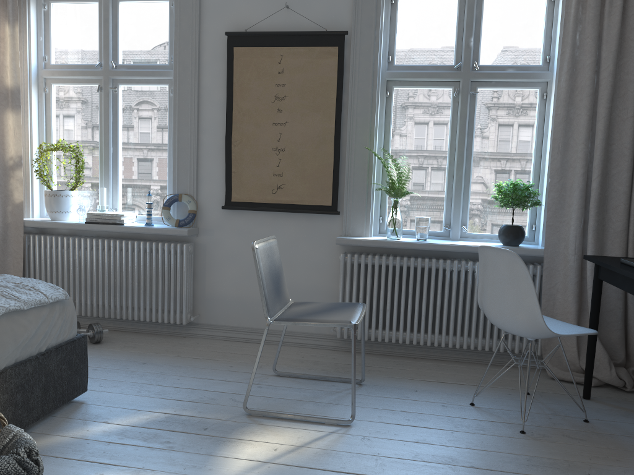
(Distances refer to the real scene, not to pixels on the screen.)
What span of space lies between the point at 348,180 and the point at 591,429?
1.92m

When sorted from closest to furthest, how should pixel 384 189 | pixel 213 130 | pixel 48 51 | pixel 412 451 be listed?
pixel 412 451 < pixel 384 189 < pixel 213 130 < pixel 48 51

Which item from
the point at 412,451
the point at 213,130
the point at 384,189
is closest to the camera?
the point at 412,451

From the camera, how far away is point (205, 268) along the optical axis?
3.75 metres

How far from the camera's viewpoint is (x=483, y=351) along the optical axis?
345 centimetres

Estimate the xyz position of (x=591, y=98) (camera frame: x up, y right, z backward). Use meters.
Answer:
(0.81, 1.49, -2.98)

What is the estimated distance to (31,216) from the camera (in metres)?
3.93

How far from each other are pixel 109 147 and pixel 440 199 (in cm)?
231

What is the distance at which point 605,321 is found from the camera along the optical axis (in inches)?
121

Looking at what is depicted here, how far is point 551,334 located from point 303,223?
5.62 feet

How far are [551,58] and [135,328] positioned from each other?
323cm

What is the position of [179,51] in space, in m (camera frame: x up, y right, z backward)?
(1.29, -0.90, -3.60)

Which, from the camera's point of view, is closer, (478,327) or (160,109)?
(478,327)

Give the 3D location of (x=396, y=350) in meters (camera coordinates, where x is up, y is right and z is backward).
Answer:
(-0.66, 0.51, -3.54)

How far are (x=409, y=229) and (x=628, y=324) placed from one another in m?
1.36

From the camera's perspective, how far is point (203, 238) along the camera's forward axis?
3728 mm

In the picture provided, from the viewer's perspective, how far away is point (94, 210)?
13.1 feet

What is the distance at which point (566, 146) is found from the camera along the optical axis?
3.07 metres

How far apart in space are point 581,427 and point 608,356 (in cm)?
65

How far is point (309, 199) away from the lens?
3.54m

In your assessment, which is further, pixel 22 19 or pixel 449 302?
pixel 22 19

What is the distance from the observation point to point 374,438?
2.34m

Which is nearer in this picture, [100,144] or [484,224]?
[484,224]
